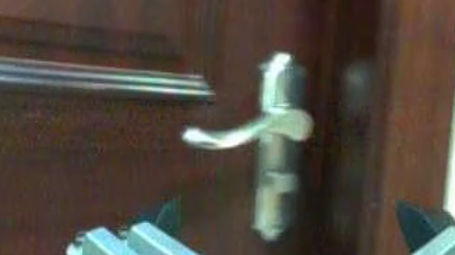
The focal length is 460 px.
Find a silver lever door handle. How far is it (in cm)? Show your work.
Location: (293, 124)
Edges: (182, 136), (312, 123)
Apparent size = √((312 − 182)² + (136 − 123)²) = 131 px
Real size ≈ 13.4 cm
Distance from the camera = focal length × real size / apparent size = 460 × 13.4 / 131 = 47.1 cm
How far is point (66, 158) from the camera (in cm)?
45.2
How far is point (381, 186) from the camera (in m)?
0.423
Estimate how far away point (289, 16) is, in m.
0.512
